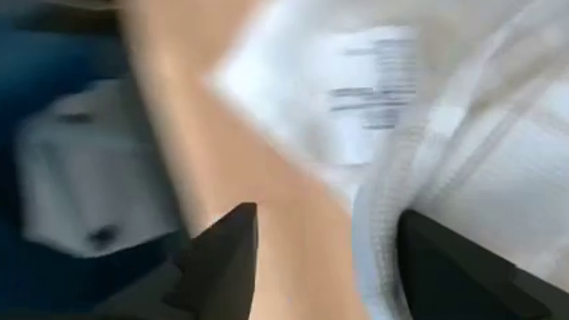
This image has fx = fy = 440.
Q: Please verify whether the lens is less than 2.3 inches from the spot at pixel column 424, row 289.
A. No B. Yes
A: A
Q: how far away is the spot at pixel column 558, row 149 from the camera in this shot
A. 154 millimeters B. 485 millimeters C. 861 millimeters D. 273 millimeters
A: A
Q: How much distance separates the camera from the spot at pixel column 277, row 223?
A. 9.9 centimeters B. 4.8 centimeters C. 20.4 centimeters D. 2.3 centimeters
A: C
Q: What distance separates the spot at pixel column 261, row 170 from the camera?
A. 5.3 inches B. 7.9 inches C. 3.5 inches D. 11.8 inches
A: B
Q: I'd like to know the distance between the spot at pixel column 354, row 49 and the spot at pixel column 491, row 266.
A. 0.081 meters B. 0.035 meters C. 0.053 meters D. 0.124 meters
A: D
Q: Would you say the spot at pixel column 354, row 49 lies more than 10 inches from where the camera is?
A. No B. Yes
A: A
